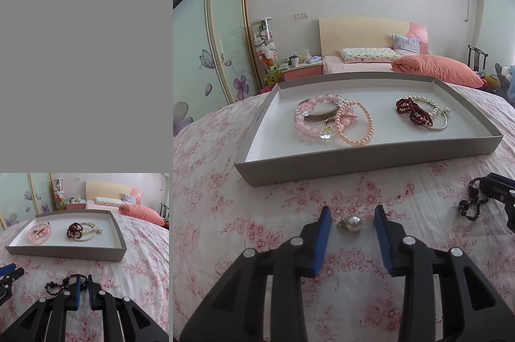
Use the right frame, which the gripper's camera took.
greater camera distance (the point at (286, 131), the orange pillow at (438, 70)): The orange pillow at (438, 70).
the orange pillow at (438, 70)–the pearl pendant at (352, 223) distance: 125 centimetres.
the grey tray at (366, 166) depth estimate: 15 centimetres.
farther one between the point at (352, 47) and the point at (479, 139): The point at (352, 47).
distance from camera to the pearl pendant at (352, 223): 11 centimetres.
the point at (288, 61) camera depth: 160 centimetres.
